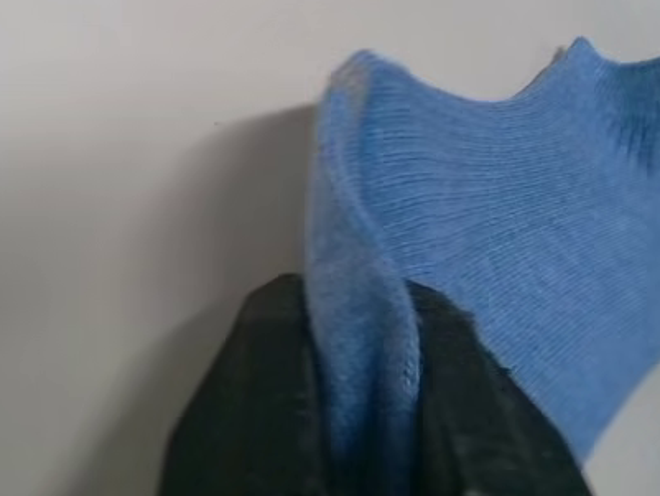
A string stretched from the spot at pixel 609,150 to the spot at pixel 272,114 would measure twelve centimetres.
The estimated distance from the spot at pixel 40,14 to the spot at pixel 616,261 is fourteen centimetres.
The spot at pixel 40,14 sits nine centimetres from the camera.
